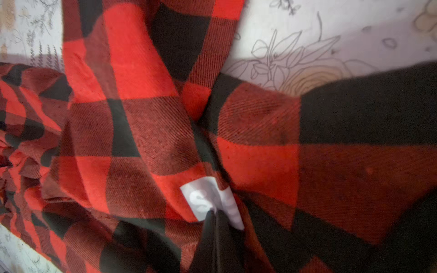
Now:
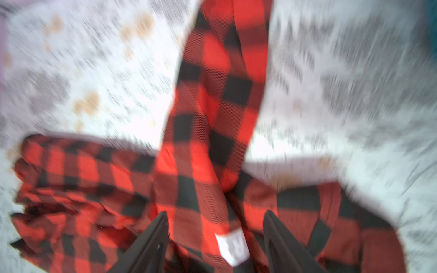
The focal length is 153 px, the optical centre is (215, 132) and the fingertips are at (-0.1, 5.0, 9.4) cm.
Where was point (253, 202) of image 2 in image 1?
[238, 128]
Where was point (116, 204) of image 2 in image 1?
[36, 151]
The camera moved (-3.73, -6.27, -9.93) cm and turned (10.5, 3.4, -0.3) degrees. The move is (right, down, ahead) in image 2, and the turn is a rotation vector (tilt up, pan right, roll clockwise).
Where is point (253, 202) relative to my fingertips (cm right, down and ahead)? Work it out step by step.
Match in image 1: (238, 128)
Lens distortion: small, but non-square pixels can throw off triangulation
Depth by eye ~ 17.5 cm
Right of the camera ~ 4.3 cm
Down from the camera ~ 7.4 cm
Offset = (right, down, depth) - fingertips = (4.3, 7.4, 17.5) - (-0.1, 5.0, 9.4) = (4.4, 2.4, 8.1) cm
Between the fingers? no
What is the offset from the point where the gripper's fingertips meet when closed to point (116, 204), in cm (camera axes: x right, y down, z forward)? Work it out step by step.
Match in image 1: (36, 151)
Lens distortion: small
Without the rotation = (36, 151) rotated by (-10.5, -3.4, 0.3) degrees = (4, 182)
Disparity in x = 4 - 116 = -112 px
Pixels from centre = 4 - 215 = -211 px
Depth = (focal length * move right - pixels from centre * move ahead) / disparity = (153 * (-3.73) - (-211) * (-9.93)) / (-112) = (-570.69 - 2095.23) / (-112) = -2665.92 / (-112) = 23.8 cm
Right of the camera ~ -15.4 cm
Down from the camera ~ 10.5 cm
Offset = (right, down, depth) - fingertips = (-15.4, 10.5, 23.8) - (-0.1, 5.0, 9.4) = (-15.3, 5.5, 14.4) cm
Between the fingers? no
